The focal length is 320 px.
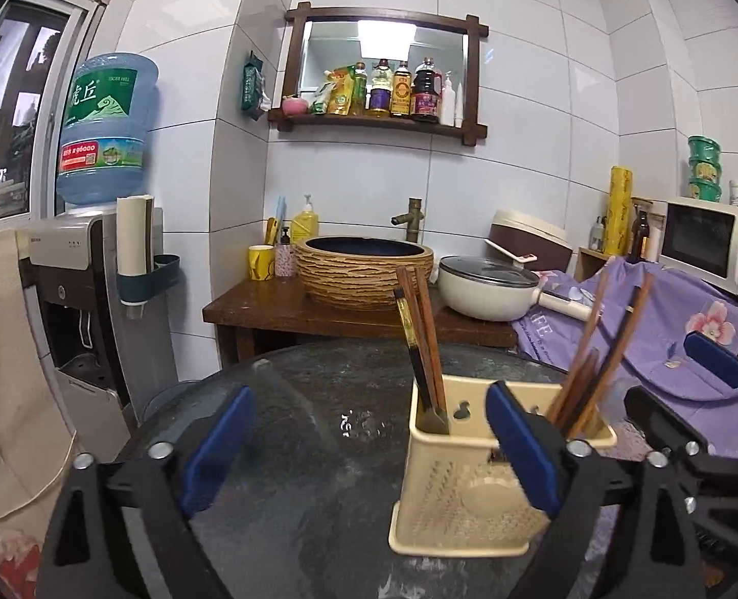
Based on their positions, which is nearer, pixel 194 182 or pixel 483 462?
pixel 483 462

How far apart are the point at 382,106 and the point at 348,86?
0.14 m

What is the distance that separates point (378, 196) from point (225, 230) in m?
0.54

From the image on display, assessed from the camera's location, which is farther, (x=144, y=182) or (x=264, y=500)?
(x=144, y=182)

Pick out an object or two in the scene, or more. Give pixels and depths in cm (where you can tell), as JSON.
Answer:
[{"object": "cream plastic utensil holder", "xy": [466, 491], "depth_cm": 17.0}, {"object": "water dispenser", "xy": [75, 282]}, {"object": "woven basin", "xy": [364, 271], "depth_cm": 71.1}, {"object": "white pan", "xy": [487, 287], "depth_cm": 70.3}, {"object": "dark round glass table", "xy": [290, 465]}, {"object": "microwave", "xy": [712, 241]}]

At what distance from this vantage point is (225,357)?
2.789ft

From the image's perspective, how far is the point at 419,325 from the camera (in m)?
0.21

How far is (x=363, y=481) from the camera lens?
0.29m

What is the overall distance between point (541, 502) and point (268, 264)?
1010mm

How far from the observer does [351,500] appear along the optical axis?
0.883 feet

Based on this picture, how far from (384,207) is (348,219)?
13.5 centimetres

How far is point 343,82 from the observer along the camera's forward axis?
870 millimetres

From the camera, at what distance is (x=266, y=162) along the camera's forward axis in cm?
103.0

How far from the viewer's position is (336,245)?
0.99 metres

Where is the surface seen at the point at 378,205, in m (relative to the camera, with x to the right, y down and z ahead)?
(0.033, -0.336, 1.084)

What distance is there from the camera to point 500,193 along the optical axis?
1.06 metres

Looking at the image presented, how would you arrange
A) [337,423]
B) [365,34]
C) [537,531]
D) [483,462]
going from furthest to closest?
1. [365,34]
2. [337,423]
3. [537,531]
4. [483,462]

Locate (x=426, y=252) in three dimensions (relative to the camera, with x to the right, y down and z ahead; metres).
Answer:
(0.157, -0.128, 0.843)
